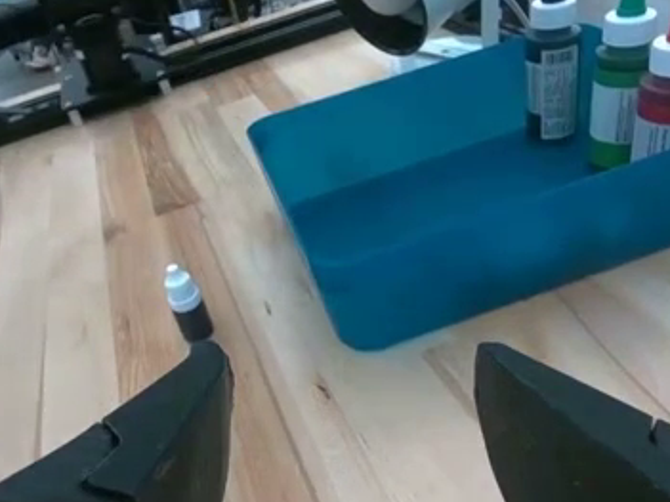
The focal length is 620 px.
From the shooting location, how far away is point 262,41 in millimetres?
753

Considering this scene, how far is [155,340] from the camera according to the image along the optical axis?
364 millimetres

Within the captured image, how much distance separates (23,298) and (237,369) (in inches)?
7.70

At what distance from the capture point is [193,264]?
42.0 cm

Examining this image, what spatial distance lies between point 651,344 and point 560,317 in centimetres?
4.3

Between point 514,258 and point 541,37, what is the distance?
0.616 feet

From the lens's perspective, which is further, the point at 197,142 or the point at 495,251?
the point at 197,142

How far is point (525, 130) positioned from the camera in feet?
1.55

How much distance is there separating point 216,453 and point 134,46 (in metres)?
0.74

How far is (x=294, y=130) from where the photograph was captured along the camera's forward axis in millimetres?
432

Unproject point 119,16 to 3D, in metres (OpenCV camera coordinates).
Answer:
(-0.242, -0.263, 0.678)

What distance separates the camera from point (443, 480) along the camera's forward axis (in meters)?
0.26

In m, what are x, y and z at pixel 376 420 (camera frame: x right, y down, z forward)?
(0.019, 0.079, 0.290)

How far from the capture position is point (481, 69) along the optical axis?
0.45 m

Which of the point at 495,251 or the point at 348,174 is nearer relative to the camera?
the point at 495,251

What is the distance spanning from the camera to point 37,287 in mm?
435

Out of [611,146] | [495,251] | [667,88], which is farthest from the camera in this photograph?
[611,146]

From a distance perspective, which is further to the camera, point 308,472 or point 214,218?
point 214,218

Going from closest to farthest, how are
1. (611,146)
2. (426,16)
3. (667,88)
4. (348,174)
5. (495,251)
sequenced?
(495,251) → (667,88) → (611,146) → (348,174) → (426,16)

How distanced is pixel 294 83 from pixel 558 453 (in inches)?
24.62

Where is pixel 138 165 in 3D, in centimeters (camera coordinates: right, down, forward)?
(-18.5, -8.0, 57.0)

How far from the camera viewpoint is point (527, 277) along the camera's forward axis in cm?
32.5

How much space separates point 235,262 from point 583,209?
0.709ft
